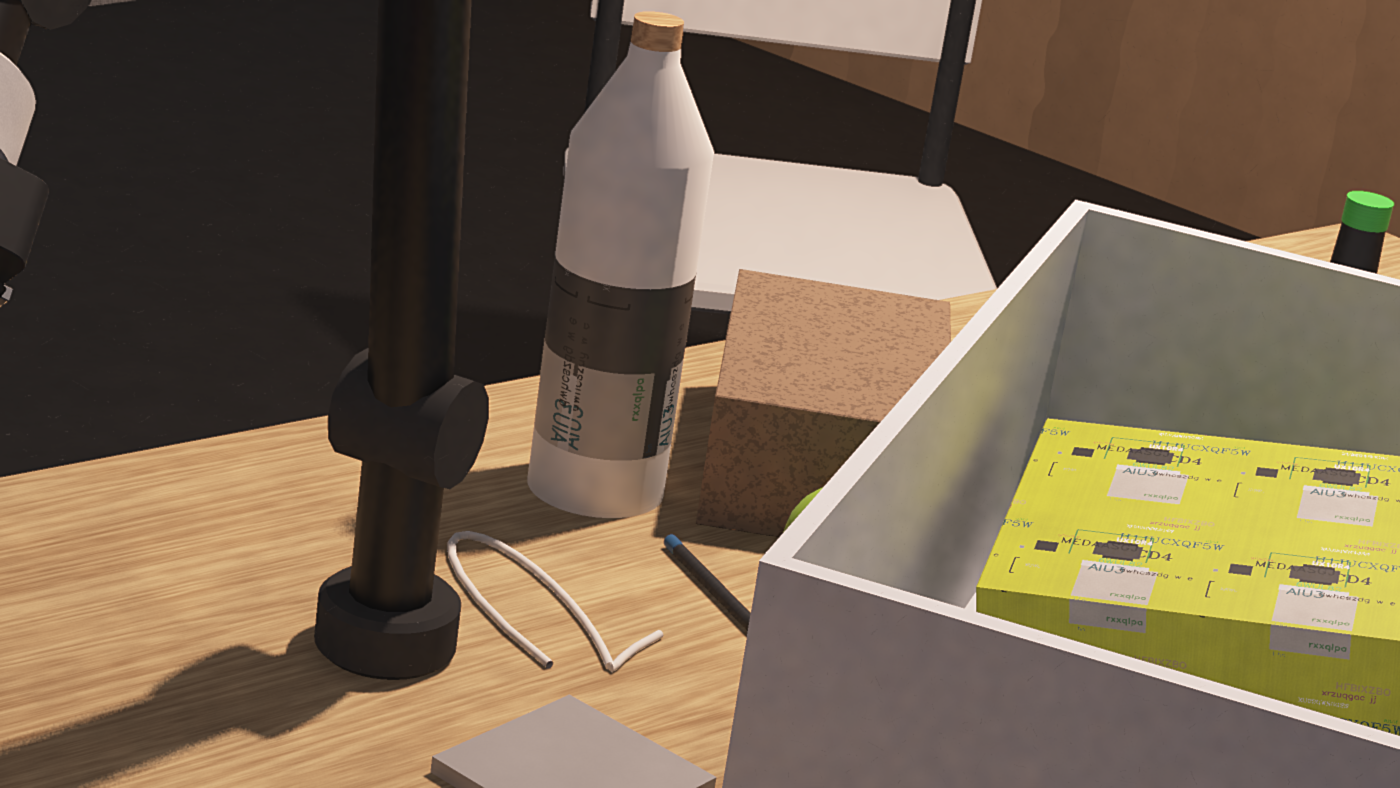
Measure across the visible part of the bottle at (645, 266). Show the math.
Actual size ≈ 8.7 cm
Opposite edges: (555, 254), (695, 274)
Apparent size = √((695 − 555)² + (274 − 254)²) = 141 px
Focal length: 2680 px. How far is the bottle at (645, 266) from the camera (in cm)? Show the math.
Distance from the camera = focal length × actual size / apparent size = 2680 × 8.7 / 141 = 165.4 cm
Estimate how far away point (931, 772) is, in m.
1.161
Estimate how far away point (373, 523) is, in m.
1.438
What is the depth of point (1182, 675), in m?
1.114
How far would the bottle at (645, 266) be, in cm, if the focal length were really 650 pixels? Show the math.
Distance from the camera = focal length × actual size / apparent size = 650 × 8.7 / 141 = 40.1 cm
